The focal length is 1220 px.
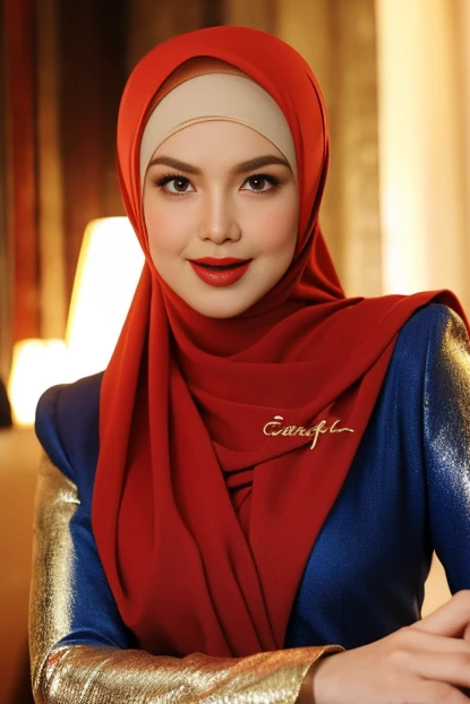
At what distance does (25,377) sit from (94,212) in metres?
0.71

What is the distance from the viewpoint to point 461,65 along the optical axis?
120 inches

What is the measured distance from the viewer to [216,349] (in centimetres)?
128

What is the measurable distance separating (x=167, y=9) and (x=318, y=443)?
300 cm

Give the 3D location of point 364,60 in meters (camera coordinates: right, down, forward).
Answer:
(0.34, -0.76, 3.20)

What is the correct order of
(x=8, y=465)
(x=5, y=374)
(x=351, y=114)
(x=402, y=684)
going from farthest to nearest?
(x=5, y=374) → (x=351, y=114) → (x=8, y=465) → (x=402, y=684)

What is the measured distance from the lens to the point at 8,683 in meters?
2.08

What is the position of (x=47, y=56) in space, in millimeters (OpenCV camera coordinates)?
(-612, -963, 3992)

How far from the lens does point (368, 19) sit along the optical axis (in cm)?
319

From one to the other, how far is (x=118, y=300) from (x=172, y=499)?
194 cm

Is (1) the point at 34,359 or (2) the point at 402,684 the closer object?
(2) the point at 402,684

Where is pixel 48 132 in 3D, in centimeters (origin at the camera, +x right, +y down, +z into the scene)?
(-61, -71, 399)

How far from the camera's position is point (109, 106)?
417 cm

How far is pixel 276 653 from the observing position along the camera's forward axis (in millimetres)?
935

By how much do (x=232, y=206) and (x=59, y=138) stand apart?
9.79 ft

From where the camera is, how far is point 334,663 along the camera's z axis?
0.92 meters

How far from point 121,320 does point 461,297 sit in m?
0.86

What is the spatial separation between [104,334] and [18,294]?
926 millimetres

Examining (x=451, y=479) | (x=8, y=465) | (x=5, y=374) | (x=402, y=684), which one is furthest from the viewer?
(x=5, y=374)

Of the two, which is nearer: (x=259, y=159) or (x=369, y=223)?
(x=259, y=159)

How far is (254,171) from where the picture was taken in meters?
1.16

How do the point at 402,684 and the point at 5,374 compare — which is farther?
the point at 5,374

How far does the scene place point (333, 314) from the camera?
1289mm
